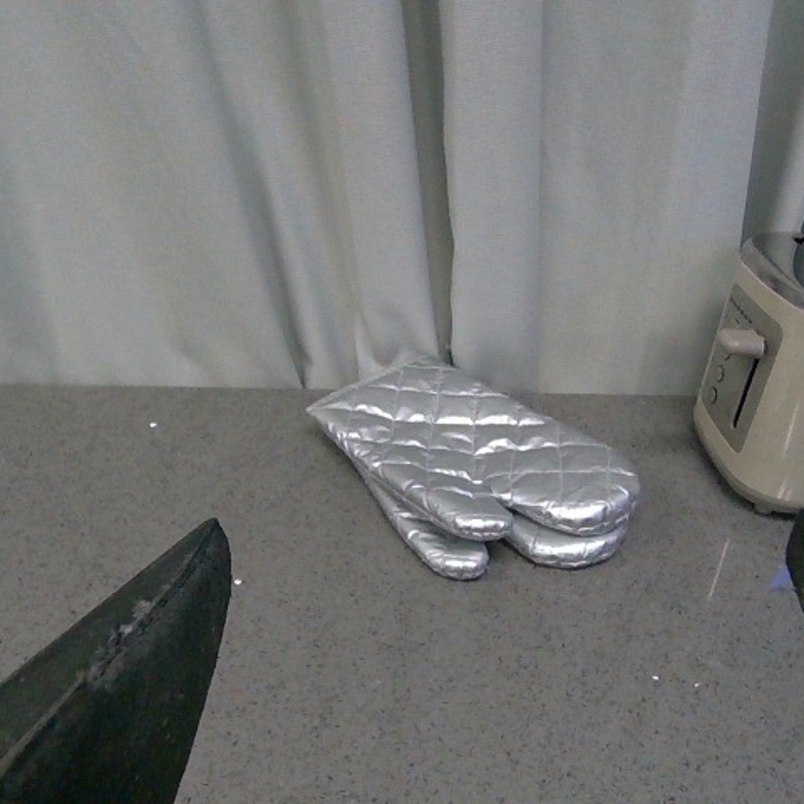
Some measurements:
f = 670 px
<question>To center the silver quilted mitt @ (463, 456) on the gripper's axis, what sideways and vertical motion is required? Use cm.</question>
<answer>right 1 and down 24</answer>
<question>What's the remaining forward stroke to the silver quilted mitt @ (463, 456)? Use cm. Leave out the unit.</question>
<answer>38</answer>
